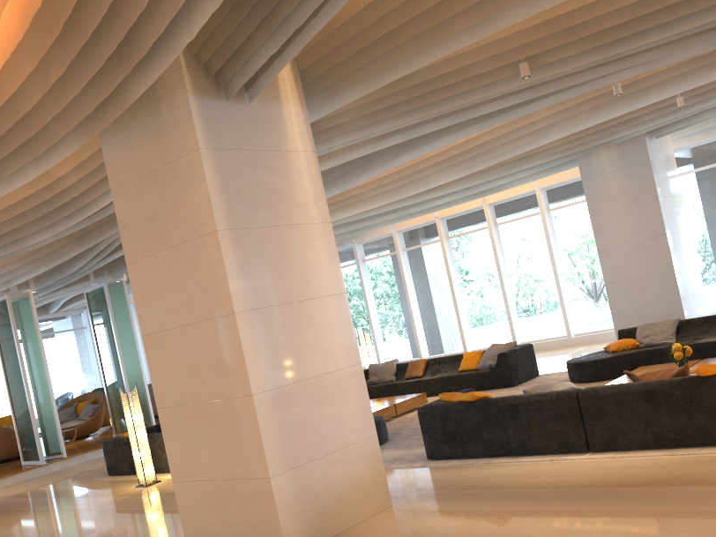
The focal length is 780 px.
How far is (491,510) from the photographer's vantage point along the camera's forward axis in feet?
19.2

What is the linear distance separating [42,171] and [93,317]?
10.2 metres

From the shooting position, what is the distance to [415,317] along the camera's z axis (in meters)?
19.5

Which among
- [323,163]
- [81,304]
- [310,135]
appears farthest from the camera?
[81,304]

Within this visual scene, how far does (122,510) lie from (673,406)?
6.34 metres

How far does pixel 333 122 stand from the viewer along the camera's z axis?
8308 mm

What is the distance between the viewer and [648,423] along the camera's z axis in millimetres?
6470

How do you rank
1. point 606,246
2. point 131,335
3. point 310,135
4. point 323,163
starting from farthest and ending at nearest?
point 131,335 → point 606,246 → point 323,163 → point 310,135

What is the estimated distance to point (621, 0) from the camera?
664cm

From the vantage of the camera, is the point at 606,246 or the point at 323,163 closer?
the point at 323,163

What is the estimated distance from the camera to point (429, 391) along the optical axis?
1333 centimetres

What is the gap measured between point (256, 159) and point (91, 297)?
1155cm

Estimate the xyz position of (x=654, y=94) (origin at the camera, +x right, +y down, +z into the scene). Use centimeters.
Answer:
(376, -220, 985)

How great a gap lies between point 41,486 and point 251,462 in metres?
8.67

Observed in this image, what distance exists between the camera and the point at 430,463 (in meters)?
7.94

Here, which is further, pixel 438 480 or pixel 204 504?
pixel 438 480

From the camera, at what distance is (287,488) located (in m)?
5.85

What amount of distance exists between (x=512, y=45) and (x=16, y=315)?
1182cm

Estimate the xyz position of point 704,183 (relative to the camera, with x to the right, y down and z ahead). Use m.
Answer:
(6.66, -1.62, 14.80)

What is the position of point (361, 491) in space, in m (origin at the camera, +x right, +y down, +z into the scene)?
(0.03, 1.85, 6.42)

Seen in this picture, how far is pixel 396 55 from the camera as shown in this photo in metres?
6.34

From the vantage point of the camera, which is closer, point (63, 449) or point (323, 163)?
point (323, 163)

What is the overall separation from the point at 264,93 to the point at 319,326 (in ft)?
6.47
